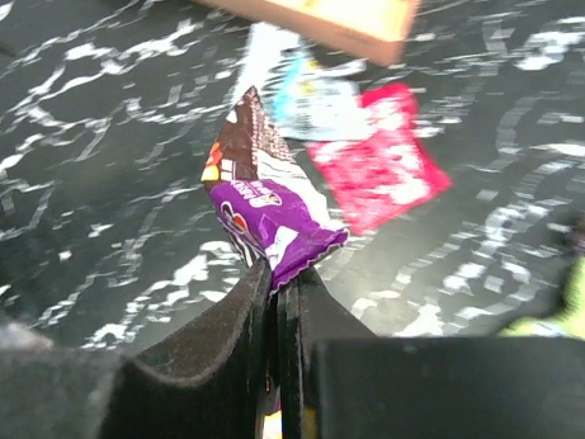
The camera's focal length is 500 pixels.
What's the z-distance of the point at (x=333, y=98) from the camera in centimeters?
38.2 centimeters
The point at (x=411, y=423) or the point at (x=140, y=22), farther from camera?
The point at (x=140, y=22)
what is distance of the point at (x=430, y=292) to the camera
In centimeters, please.
37.9 centimeters
What depth would a depth sensor at the camera report for the point at (x=390, y=231) in centimeters?
38.9 centimeters
Looking at this photo, what's the depth of the point at (x=100, y=322) in centimeters?
39.5 centimeters
The point at (x=333, y=98) from the point at (x=140, y=22), distance in centimeters?
19.2 centimeters
distance from camera to the point at (x=118, y=242) in centimeters?
40.4 centimeters
